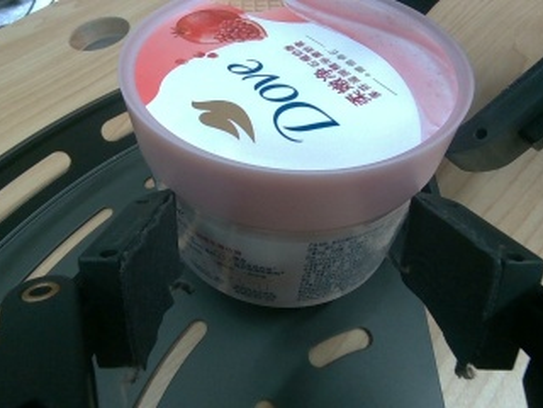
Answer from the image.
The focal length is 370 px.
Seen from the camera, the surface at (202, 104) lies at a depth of 7.9 cm.
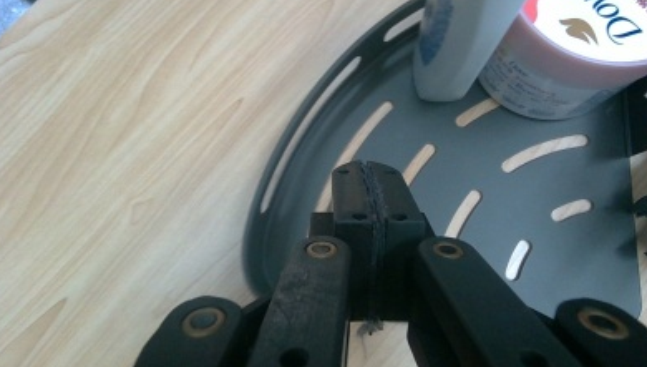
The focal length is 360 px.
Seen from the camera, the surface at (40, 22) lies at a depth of 28.2 cm.
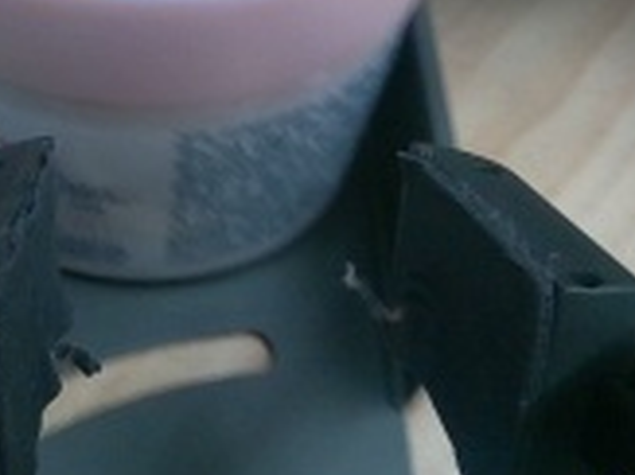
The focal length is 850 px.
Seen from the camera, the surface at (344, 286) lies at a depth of 16.2 cm.
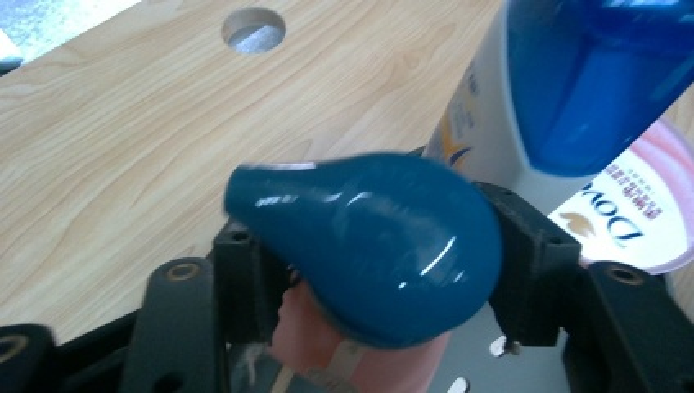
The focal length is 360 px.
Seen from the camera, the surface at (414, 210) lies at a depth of 6.9 cm.
